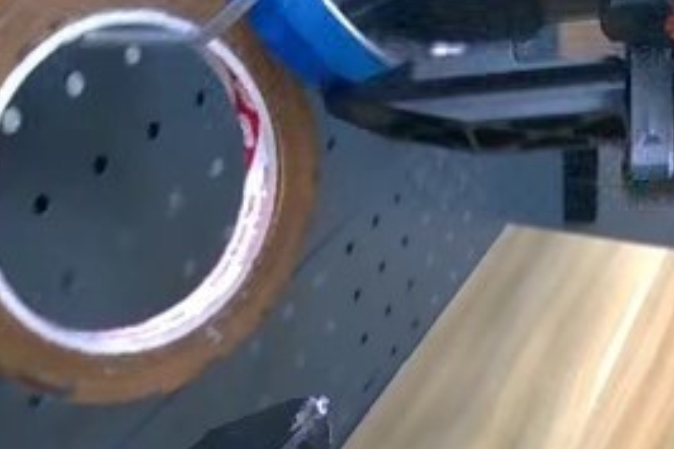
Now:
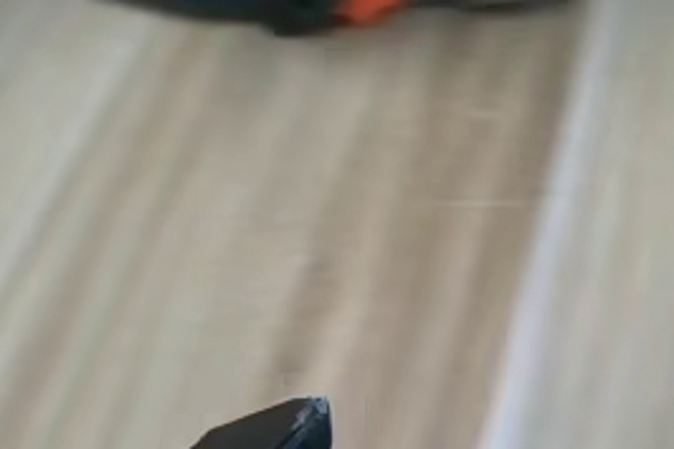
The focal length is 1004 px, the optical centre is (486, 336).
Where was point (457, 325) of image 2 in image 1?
out of view
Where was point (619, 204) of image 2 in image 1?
out of view
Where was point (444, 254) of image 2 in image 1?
out of view
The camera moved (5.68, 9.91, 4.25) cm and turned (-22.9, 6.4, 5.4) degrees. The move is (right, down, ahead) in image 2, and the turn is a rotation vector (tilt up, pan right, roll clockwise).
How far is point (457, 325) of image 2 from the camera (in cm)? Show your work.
Match in image 1: out of view, so can't triangulate
Depth by eye ≈ 24.8 cm
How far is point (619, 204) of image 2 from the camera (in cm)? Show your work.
Match in image 1: out of view, so can't triangulate
Depth by eye ≈ 26.5 cm
